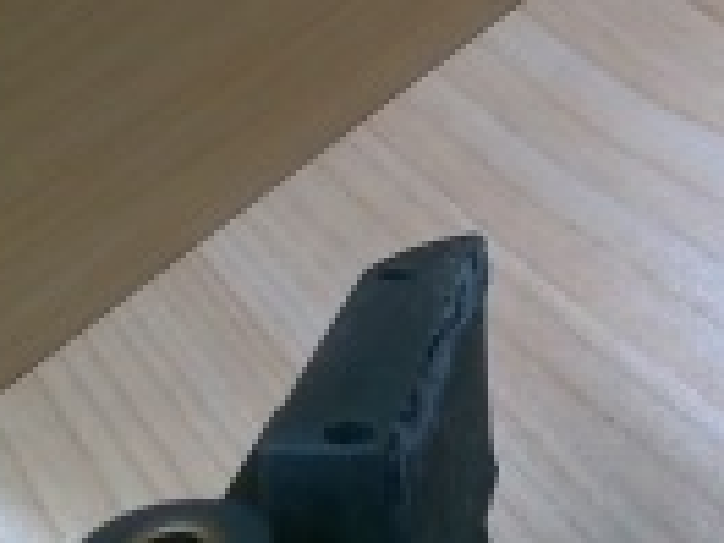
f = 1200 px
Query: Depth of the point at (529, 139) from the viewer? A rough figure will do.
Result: Approximately 15 centimeters.
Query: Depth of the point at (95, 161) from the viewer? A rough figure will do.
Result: Approximately 14 centimeters.
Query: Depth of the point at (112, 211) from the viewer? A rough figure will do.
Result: Approximately 14 centimeters.
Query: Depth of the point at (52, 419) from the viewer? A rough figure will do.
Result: Approximately 14 centimeters.
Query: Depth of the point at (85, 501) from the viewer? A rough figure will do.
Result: Approximately 14 centimeters.
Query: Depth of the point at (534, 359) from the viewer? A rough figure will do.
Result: Approximately 13 centimeters.
